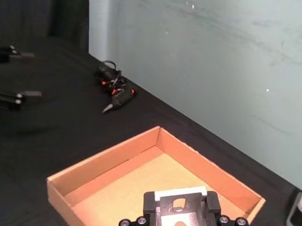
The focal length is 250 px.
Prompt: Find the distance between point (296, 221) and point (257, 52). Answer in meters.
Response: 0.478 m

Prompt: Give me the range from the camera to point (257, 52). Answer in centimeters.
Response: 68.1 cm

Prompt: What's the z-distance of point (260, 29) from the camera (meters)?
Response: 0.659 m

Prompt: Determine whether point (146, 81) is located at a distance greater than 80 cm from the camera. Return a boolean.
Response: true

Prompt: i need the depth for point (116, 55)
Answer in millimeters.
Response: 1137 mm

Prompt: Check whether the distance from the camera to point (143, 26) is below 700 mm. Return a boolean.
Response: false

